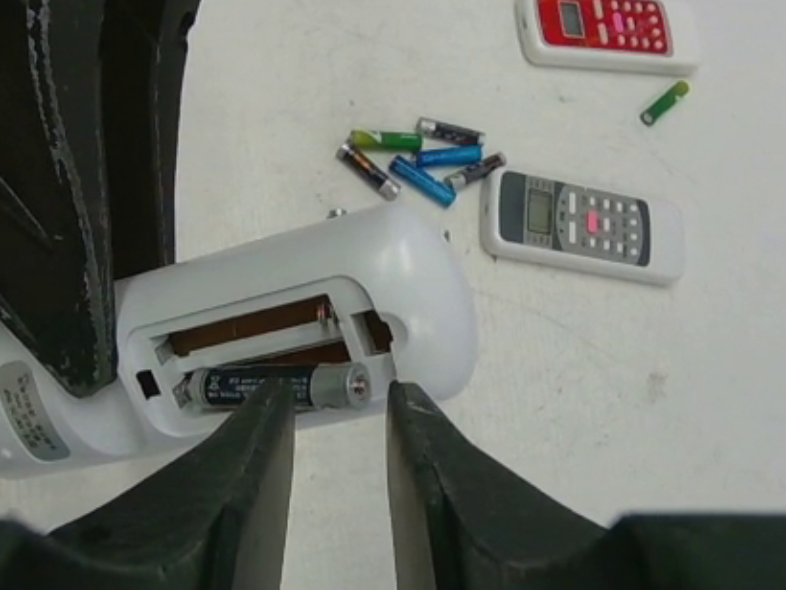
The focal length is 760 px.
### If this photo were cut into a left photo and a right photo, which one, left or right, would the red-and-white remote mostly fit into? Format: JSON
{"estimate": "right"}

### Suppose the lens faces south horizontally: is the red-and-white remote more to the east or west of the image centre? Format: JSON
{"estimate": "west"}

